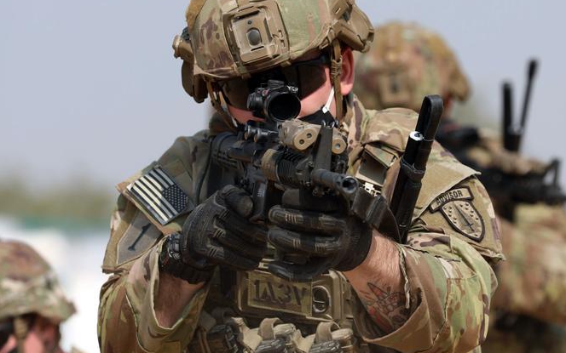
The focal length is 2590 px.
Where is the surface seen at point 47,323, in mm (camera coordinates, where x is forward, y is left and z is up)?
(12648, 1149, -719)

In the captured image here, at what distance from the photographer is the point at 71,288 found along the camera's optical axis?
1443 inches

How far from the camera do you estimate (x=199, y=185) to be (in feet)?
26.2

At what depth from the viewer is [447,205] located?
23.9 ft

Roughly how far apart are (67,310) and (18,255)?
61cm

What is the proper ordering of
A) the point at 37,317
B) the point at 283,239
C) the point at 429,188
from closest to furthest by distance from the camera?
the point at 283,239
the point at 429,188
the point at 37,317

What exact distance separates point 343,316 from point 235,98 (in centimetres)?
71

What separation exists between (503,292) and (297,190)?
24.5 feet

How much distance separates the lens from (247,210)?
658 centimetres

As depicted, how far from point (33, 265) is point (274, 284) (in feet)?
18.0

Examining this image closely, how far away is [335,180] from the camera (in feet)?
19.4

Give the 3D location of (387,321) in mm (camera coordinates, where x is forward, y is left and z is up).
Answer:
(6763, -272, -380)

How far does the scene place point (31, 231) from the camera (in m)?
38.3

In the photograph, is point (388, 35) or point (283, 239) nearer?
point (283, 239)

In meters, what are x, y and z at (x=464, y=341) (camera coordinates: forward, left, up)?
(6.91, -0.48, -0.44)

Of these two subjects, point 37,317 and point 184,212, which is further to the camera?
point 37,317

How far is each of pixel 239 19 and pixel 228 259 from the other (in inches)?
35.2

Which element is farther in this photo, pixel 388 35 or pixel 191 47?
pixel 388 35

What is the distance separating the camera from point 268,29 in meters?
7.20

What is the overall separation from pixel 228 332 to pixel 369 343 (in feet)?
2.69

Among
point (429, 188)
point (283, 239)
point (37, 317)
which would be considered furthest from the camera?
point (37, 317)

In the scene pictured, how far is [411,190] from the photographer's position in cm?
680

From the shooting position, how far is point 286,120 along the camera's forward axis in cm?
653
